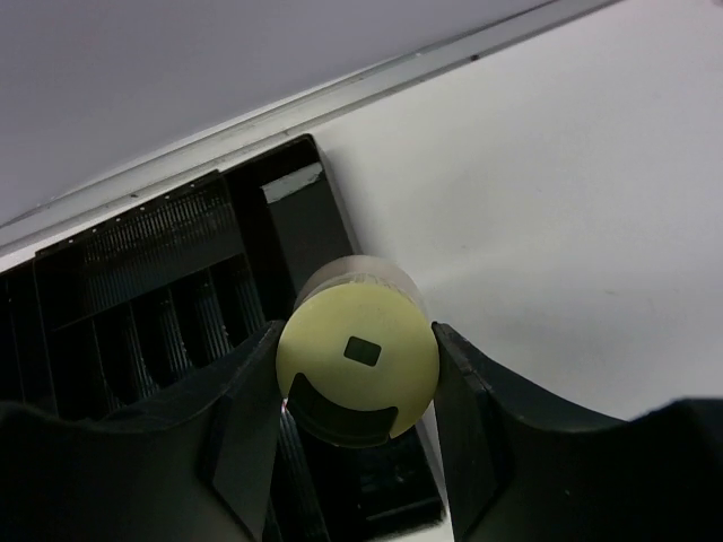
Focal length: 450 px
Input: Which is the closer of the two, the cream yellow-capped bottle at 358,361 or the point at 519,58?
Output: The cream yellow-capped bottle at 358,361, it seems.
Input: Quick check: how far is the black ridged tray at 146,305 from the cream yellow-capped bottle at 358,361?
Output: They're about 36.2 centimeters apart.
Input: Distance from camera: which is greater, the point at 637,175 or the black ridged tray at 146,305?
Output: The black ridged tray at 146,305 is further away.
